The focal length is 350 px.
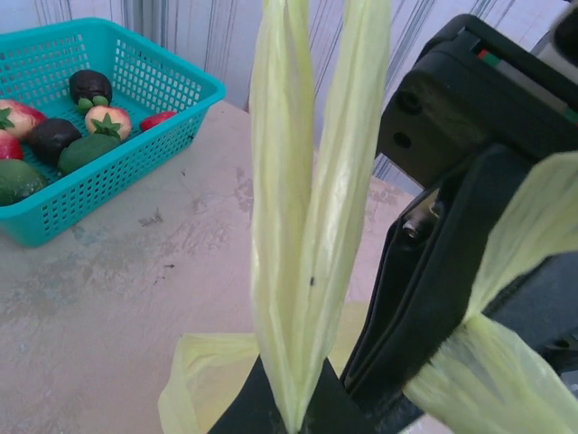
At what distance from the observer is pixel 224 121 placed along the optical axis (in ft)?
2.110

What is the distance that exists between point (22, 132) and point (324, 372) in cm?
52.6

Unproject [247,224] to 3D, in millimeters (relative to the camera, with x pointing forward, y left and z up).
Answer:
(497, 54, -14)

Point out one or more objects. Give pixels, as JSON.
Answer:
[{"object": "handle strip", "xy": [298, 226]}]

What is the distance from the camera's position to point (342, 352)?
406mm

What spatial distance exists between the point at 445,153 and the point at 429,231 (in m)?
0.025

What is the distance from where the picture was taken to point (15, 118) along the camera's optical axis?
17.43 inches

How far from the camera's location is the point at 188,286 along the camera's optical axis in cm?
41.2

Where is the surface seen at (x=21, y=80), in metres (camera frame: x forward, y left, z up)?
(0.488, 0.370, 0.188)

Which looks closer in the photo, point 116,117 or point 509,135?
point 509,135

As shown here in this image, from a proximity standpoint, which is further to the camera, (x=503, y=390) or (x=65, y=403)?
(x=65, y=403)

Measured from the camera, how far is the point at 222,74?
0.721 m

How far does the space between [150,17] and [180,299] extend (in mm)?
581

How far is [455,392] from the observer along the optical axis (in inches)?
2.91

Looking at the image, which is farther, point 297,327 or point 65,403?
point 65,403

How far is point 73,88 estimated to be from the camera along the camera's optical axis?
1.706 ft

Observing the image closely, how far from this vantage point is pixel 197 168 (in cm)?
54.3

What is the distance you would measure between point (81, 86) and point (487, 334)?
60.1 cm
